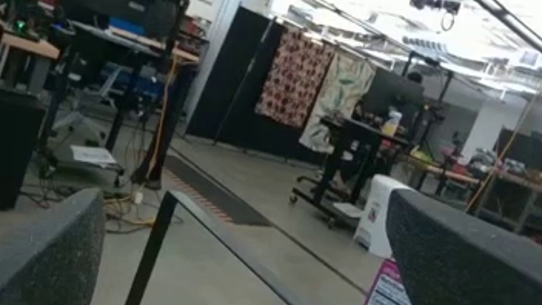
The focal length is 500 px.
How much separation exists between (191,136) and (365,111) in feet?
5.50

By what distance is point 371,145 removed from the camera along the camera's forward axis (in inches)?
177.34

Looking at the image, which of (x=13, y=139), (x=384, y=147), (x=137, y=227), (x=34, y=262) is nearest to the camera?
(x=34, y=262)

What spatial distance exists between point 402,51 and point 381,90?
720 mm

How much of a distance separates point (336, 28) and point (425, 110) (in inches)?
48.73

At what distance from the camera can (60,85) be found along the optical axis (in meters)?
2.73

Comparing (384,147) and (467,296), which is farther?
(384,147)

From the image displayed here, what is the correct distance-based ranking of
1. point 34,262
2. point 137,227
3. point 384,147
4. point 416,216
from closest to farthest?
1. point 34,262
2. point 416,216
3. point 137,227
4. point 384,147

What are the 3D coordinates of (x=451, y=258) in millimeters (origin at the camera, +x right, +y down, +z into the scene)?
(30, 18, 90)

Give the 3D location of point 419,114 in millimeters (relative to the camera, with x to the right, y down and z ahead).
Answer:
(1303, -345, 4649)

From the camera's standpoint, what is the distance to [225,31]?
4671 mm

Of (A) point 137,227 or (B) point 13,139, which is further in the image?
(A) point 137,227

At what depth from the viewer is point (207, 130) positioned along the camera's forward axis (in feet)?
16.07

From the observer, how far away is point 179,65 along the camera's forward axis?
3114mm

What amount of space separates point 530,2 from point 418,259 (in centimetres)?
513.6

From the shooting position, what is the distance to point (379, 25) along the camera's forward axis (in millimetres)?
5100

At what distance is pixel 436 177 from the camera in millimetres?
4661

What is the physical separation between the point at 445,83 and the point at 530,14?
35.05 inches

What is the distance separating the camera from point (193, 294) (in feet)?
7.29

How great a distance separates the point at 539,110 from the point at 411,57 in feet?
3.80

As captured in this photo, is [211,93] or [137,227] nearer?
[137,227]

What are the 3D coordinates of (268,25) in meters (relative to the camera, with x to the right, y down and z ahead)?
(-0.033, -1.222, 4.771)

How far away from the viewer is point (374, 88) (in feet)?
15.08
